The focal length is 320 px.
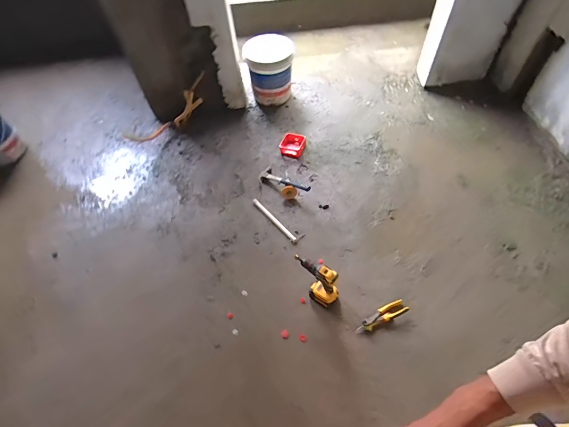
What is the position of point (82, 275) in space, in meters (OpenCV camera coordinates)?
(-0.931, 0.286, 1.481)

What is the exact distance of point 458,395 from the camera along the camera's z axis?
15.90 inches

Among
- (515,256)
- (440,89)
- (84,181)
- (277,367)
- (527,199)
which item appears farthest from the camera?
(440,89)

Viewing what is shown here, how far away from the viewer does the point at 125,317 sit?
1416mm

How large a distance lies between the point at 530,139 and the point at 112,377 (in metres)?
2.282

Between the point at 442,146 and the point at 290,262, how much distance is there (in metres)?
1.077

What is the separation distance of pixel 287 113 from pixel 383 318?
1376mm

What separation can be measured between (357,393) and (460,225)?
3.203 feet

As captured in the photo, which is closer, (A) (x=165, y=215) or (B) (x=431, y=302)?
(B) (x=431, y=302)

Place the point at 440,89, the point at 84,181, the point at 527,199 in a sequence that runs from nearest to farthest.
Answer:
1. the point at 527,199
2. the point at 84,181
3. the point at 440,89

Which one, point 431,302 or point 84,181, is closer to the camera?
point 431,302

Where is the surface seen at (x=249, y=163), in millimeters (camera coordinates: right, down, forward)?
(-201, -286, 1838)

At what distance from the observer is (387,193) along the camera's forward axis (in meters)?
1.610

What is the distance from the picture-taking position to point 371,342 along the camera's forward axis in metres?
1.260

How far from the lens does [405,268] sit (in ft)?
4.785

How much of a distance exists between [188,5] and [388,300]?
170.4 centimetres

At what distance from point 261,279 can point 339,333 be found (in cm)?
40.3

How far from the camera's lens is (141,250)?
5.090 feet

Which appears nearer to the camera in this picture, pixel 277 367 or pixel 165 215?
pixel 277 367

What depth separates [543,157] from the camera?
164.8 centimetres

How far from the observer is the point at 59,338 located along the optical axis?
1.356m

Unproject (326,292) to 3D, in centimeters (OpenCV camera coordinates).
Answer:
(17.1, 31.7, 129.0)

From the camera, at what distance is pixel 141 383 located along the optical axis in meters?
1.246
